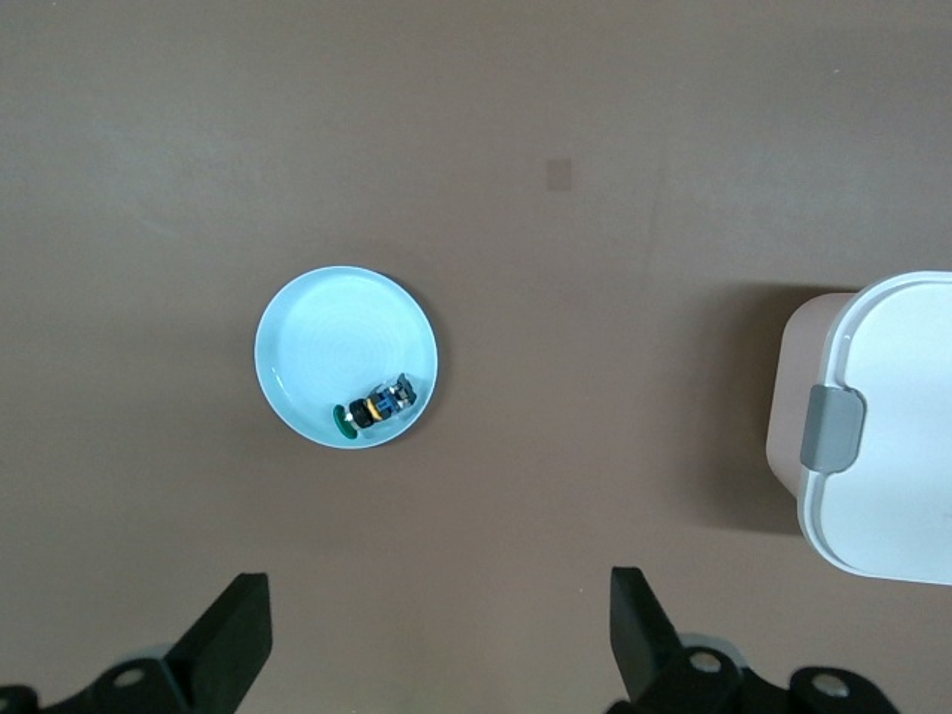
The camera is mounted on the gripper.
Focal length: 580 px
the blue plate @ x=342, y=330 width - 19 cm.
